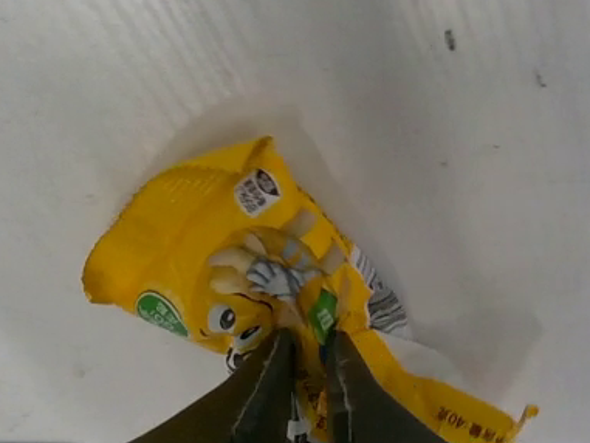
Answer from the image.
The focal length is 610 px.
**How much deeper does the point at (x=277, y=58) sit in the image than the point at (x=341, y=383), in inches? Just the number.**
1.2

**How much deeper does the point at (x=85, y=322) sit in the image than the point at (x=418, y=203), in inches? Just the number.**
1.0

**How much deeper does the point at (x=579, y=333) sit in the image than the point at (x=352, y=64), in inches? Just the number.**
1.2

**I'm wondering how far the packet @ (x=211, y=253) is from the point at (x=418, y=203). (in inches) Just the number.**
2.0

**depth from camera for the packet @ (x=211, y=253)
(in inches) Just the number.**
5.5

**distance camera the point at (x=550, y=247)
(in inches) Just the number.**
5.9

